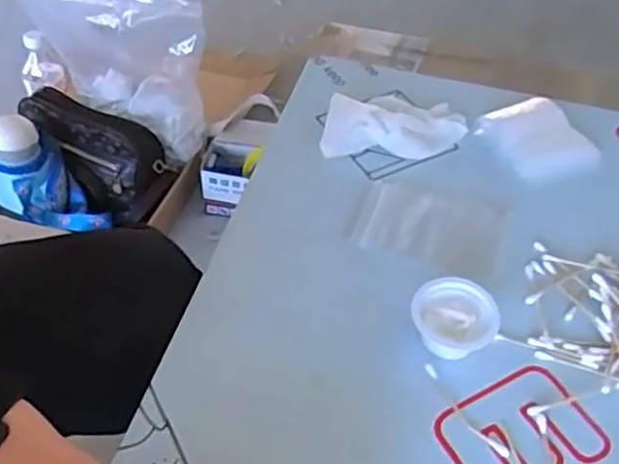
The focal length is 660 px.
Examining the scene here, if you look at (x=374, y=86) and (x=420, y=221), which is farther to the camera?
(x=374, y=86)

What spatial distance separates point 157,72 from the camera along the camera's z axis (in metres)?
1.047

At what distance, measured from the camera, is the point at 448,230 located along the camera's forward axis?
50.0 cm

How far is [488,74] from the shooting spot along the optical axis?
0.641m

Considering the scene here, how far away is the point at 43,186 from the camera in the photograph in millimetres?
974

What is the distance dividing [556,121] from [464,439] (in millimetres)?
313

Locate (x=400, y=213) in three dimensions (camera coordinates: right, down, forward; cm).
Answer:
(7.1, -1.5, 50.9)

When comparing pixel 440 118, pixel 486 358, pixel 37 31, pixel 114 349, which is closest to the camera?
pixel 486 358

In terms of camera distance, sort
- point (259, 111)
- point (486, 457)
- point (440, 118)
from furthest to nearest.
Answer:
point (259, 111) → point (440, 118) → point (486, 457)

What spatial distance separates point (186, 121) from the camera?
41.78 inches

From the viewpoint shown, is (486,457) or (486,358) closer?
(486,457)

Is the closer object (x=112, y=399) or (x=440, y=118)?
(x=112, y=399)

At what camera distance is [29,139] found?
966 mm

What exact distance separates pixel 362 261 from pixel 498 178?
14.4cm

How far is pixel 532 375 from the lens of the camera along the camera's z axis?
42.4 centimetres

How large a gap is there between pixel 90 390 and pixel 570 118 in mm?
460

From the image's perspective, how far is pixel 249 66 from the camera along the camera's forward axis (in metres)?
1.349

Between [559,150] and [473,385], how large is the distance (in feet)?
0.803

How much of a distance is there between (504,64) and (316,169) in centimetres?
24.0

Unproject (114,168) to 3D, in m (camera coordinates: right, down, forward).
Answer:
(-0.301, -0.098, 1.011)

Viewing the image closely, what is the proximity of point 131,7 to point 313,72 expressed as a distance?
0.397 m

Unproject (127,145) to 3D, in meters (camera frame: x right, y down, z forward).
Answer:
(-0.278, -0.132, 0.998)

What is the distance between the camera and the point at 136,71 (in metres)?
1.064
